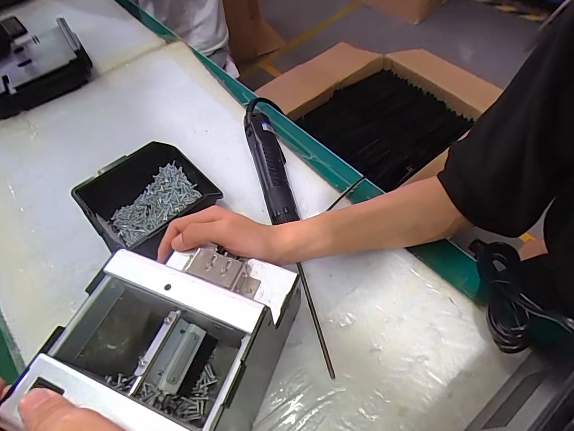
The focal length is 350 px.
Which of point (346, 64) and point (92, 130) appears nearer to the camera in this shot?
point (92, 130)

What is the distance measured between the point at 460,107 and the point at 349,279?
0.834m

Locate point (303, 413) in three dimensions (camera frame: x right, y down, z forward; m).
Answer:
(0.015, 0.182, 0.318)

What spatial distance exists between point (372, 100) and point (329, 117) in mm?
146

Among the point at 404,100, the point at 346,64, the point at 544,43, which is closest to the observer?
the point at 544,43

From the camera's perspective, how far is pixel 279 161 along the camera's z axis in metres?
0.446

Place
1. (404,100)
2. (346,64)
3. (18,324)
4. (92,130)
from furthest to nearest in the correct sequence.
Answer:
(346,64) → (404,100) → (92,130) → (18,324)

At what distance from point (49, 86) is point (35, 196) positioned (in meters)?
0.211

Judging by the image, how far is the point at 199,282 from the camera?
0.244 meters

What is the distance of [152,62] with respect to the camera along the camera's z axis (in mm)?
622

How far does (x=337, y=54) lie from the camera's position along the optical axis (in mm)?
1227

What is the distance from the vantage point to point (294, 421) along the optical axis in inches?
12.40

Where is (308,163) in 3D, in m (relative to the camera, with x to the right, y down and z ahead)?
(0.031, -0.074, 0.492)

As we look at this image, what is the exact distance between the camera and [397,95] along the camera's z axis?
3.479 ft

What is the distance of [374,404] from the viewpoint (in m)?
0.320

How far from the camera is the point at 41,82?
22.31 inches

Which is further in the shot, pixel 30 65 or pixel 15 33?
pixel 15 33

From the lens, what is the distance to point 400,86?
1080 millimetres

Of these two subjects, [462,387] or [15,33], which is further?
[15,33]

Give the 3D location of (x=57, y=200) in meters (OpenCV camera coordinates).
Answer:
(-0.323, -0.022, 0.487)

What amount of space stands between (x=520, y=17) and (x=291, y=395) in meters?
2.196

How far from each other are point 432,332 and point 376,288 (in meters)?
0.068

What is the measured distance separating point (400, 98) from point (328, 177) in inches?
28.04
